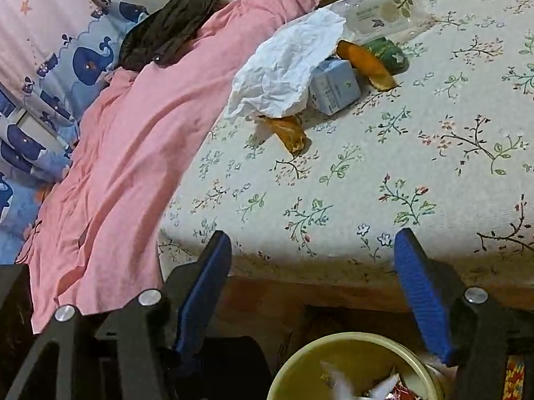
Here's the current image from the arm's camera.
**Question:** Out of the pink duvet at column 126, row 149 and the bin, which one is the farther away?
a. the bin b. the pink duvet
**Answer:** b

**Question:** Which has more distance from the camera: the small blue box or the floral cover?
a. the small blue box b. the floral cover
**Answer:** a

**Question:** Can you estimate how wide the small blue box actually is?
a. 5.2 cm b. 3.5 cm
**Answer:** a

